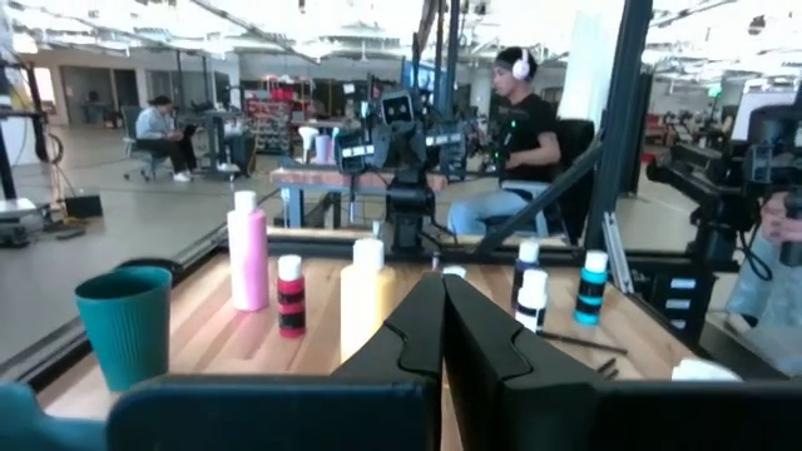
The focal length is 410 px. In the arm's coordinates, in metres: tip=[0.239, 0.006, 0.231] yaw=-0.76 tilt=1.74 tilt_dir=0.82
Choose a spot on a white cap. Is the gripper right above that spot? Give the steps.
White cap: at (369, 246)
Where the gripper would land: below the image
Offset right in the image ~ -0.041 m
Offset up in the image ~ 0.248 m
Image right, in the arm's axes = (cos(yaw), sin(yaw)) = (cos(-0.76), sin(-0.76)) = (0.725, -0.689)
Image up, in the arm's axes = (-sin(yaw), cos(yaw)) = (0.689, 0.725)
Move = offset right * image right + offset up * image up = -0.041 * (0.725, -0.689) + 0.248 * (0.689, 0.725) = (0.141, 0.208) m
Target = tip + move = (0.239, 0.006) + (0.141, 0.208) = (0.380, 0.214) m
Distance to move = sqrt(0.141**2 + 0.208**2) = 0.251 m
Lined up (within 0.02 m)? 0.251 >= 0.02, so no
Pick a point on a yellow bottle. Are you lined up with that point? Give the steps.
Yellow bottle: at (366, 276)
Where the gripper would land: below the image
Offset right in the image ~ -0.043 m
Offset up in the image ~ 0.239 m
Image right, in the arm's axes = (cos(yaw), sin(yaw)) = (cos(-0.76), sin(-0.76)) = (0.725, -0.689)
Image up, in the arm's axes = (-sin(yaw), cos(yaw)) = (0.689, 0.725)
Move = offset right * image right + offset up * image up = -0.043 * (0.725, -0.689) + 0.239 * (0.689, 0.725) = (0.133, 0.203) m
Target = tip + move = (0.239, 0.006) + (0.133, 0.203) = (0.372, 0.209) m
Distance to move = sqrt(0.133**2 + 0.203**2) = 0.243 m
Lined up (within 0.02 m)? 0.243 >= 0.02, so no
